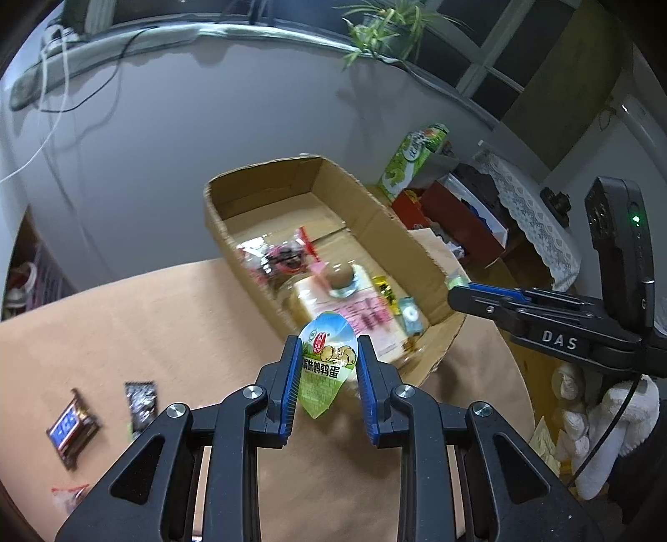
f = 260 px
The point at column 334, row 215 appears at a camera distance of 0.328 metres.
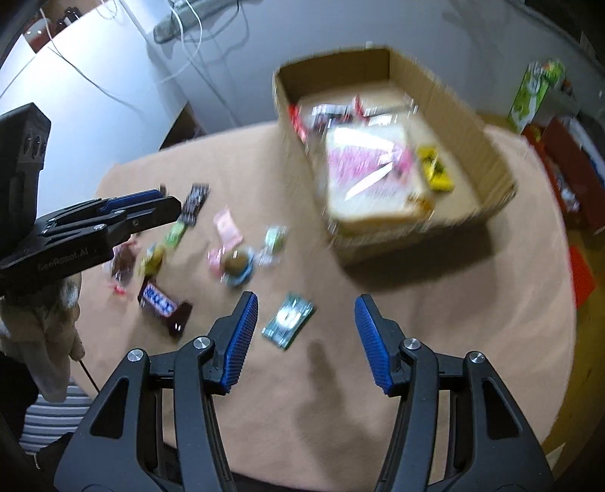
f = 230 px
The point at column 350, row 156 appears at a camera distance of 0.181 metres.
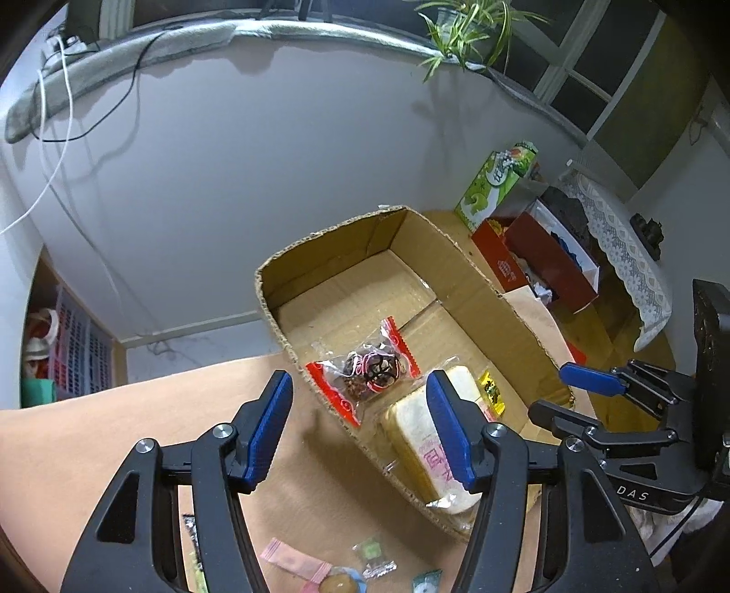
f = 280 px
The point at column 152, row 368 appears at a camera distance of 0.748 metres.
